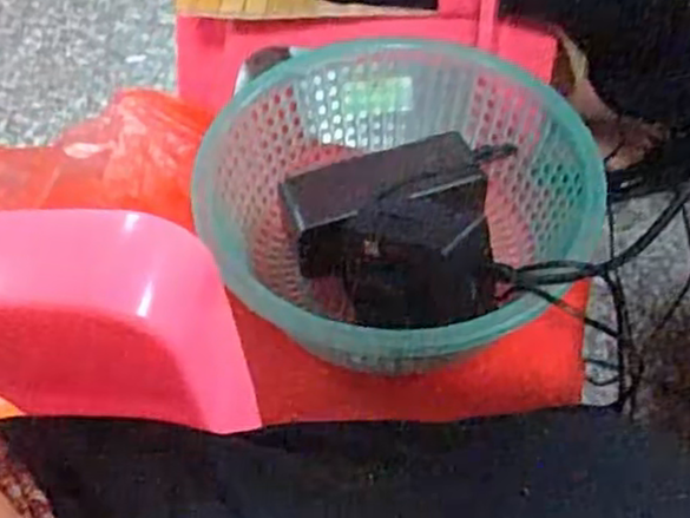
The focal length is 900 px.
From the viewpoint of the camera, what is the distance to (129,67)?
118.1 cm

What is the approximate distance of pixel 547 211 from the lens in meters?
0.610

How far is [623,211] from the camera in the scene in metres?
0.994

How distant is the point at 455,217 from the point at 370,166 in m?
0.098

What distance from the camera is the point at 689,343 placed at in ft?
2.882

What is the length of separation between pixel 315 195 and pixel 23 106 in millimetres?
693

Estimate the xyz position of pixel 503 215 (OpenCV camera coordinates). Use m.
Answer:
(0.111, -0.031, 0.631)

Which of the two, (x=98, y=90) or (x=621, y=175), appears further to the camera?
(x=98, y=90)

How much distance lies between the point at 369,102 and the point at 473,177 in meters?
0.106

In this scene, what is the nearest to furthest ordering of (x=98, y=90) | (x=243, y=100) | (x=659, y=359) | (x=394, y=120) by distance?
(x=243, y=100) < (x=394, y=120) < (x=659, y=359) < (x=98, y=90)

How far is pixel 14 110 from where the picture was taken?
1.134 meters

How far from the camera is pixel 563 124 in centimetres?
58.8

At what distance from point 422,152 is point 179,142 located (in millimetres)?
320

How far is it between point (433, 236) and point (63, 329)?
0.845 ft

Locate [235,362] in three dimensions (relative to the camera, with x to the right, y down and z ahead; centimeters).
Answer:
(-4.4, 4.2, 36.1)

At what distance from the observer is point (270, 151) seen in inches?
24.33

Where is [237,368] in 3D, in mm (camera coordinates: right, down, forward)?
(-44, 45, 363)

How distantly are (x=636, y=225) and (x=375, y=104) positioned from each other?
46.7 centimetres

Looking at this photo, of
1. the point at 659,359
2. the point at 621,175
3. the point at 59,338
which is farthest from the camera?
the point at 621,175

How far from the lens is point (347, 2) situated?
2.272ft

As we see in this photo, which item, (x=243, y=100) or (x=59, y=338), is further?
(x=243, y=100)

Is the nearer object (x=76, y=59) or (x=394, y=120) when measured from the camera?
(x=394, y=120)

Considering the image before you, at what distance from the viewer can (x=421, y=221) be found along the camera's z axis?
53.2 centimetres
